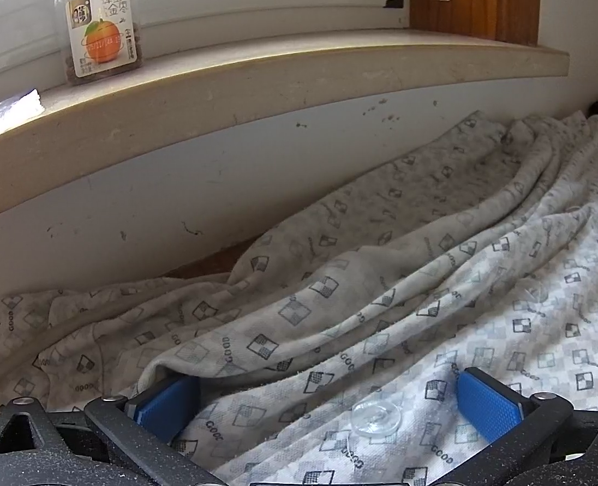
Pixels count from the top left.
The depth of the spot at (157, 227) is 0.21 meters.
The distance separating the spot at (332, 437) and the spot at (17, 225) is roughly 0.17 meters.
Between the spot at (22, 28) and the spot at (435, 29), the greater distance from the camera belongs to the spot at (435, 29).
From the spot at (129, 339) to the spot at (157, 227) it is 0.07 meters.
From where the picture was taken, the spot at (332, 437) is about 0.12 meters away.
